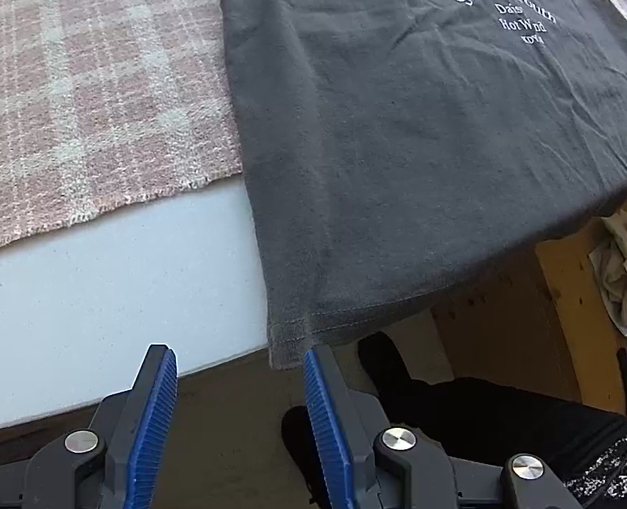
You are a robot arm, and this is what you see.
If I'm looking through this camera, how far away is pixel (73, 221)?
(A) 16.0cm (B) 106.6cm (C) 56.6cm (D) 30.1cm
A

If I'm looking through this camera, how far away is the dark grey T-shirt at (405, 58)?
(A) 49.3cm (B) 226.7cm (C) 105.7cm (D) 23.0cm
D

If I'm looking through this camera, how far away is pixel (24, 184)?
(A) 34.5cm (B) 15.9cm (C) 75.1cm (D) 7.3cm
B

If I'm looking through this camera, how far away is pixel (21, 183)?
(A) 34.3cm (B) 15.8cm (C) 74.5cm (D) 7.3cm
B

If I'm looking through this camera, how far away is pixel (472, 474)?
(A) 14.9cm (B) 7.6cm
B

